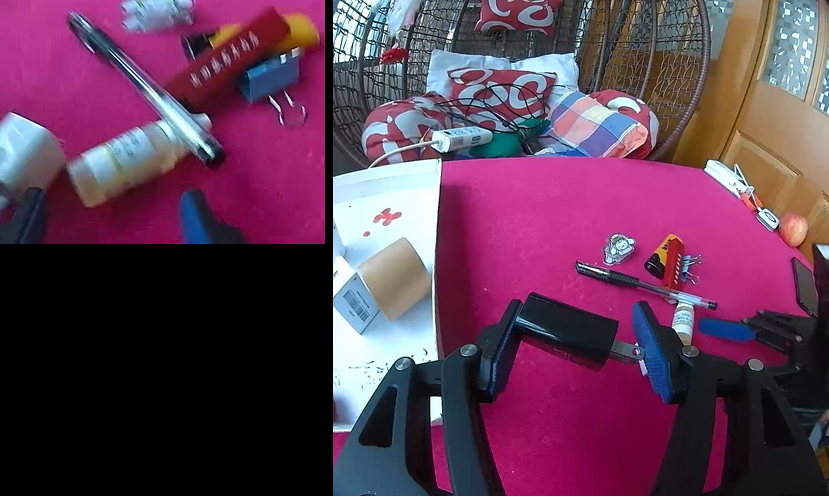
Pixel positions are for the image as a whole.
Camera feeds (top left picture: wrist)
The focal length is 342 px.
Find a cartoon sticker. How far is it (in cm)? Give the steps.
Pixel: (159, 6)
Endpoints: (121, 9), (194, 5)
Size in the image = sqrt((194 - 121)**2 + (9 - 5)**2) = 73 px
Actual size ~ 4.3 cm
Depth = focal length * actual size / size in the image = 342 * 4.3 / 73 = 20.1 cm
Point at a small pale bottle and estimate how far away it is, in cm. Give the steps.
Pixel: (123, 164)
Endpoints: (74, 187), (177, 137)
Size in the image = sqrt((177 - 74)**2 + (187 - 137)**2) = 114 px
Actual size ~ 4.3 cm
Depth = focal length * actual size / size in the image = 342 * 4.3 / 114 = 12.9 cm
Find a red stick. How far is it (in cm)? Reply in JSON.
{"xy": [223, 61], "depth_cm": 14.9}
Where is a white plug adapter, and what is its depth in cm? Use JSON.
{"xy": [18, 158], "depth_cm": 12.1}
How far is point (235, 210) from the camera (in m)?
0.122
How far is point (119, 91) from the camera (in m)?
0.171
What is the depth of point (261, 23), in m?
0.152
